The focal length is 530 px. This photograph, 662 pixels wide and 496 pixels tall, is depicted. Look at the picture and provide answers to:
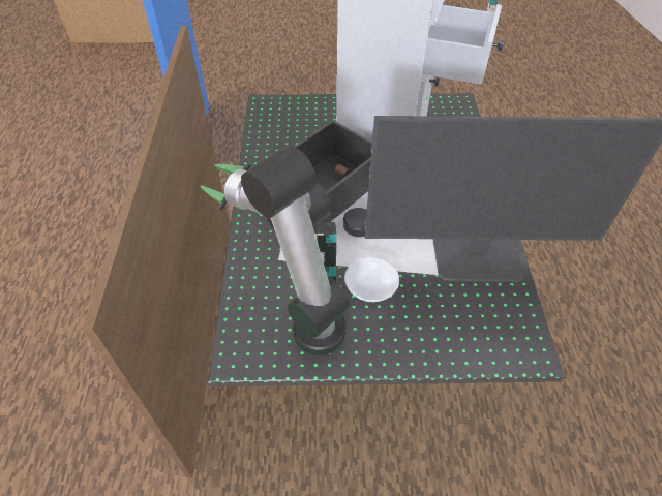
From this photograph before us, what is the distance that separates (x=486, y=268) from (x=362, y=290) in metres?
0.330

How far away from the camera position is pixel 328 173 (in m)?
1.598

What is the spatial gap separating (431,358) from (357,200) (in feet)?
1.726

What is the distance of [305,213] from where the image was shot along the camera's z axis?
3.258 ft

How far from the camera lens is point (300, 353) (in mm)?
1215

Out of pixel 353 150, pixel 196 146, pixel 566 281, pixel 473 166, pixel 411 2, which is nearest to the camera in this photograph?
pixel 473 166

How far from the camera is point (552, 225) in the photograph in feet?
4.252

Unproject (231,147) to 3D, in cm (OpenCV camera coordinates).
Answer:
(-51.3, -51.8, 270.9)

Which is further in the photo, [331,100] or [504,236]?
[331,100]

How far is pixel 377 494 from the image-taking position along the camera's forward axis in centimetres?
164.9

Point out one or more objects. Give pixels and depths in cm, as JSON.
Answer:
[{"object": "bowl", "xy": [371, 279], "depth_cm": 134.5}, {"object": "box", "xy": [328, 246], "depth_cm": 123.7}, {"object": "can", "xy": [355, 221], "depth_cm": 142.9}, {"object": "monitor", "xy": [502, 184], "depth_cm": 119.0}]

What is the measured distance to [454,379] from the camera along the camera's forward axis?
3.884 feet

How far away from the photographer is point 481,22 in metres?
1.459

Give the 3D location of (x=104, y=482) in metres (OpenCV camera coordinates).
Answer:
(-0.716, 0.742, 1.670)

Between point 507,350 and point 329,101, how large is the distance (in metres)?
1.053

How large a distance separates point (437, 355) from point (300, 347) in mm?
315

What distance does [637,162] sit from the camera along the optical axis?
44.77 inches

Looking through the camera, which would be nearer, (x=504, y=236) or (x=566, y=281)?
(x=504, y=236)
